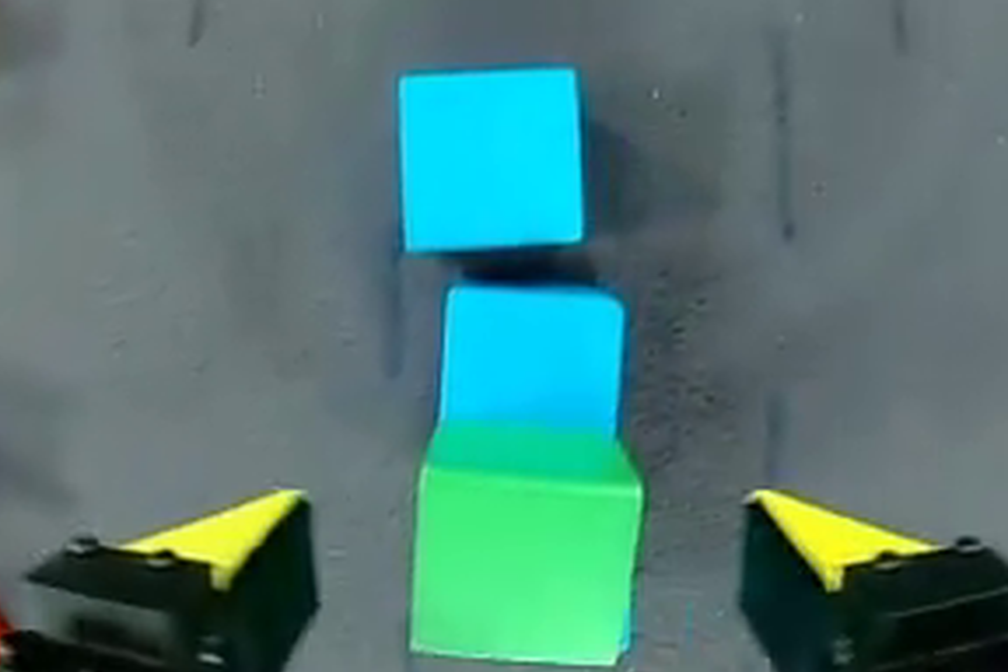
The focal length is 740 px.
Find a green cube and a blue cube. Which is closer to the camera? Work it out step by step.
Green cube: pixel (526, 512), depth: about 9.2 cm
Blue cube: pixel (488, 141), depth: about 12.1 cm
Comparison: 9.2 < 12.1
Closer to the camera: green cube
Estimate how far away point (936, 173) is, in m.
0.156
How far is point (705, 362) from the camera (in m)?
0.153
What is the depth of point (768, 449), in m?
0.154
